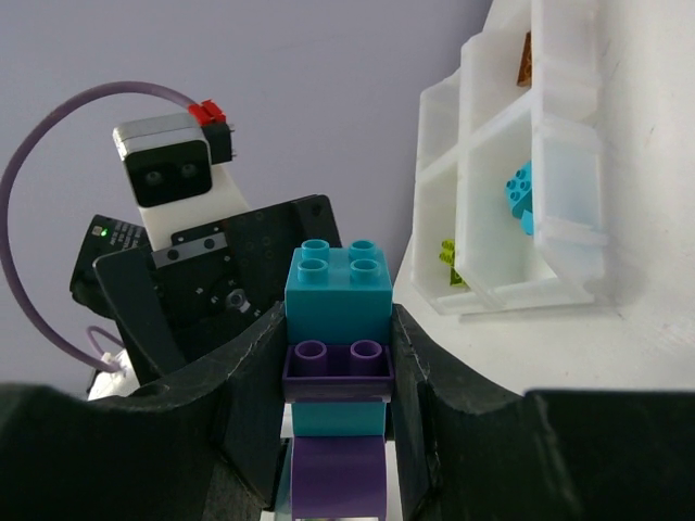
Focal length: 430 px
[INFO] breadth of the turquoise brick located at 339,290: 3.1 cm
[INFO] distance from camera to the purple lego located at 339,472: 14.0 cm
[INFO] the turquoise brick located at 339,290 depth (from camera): 12.5 cm
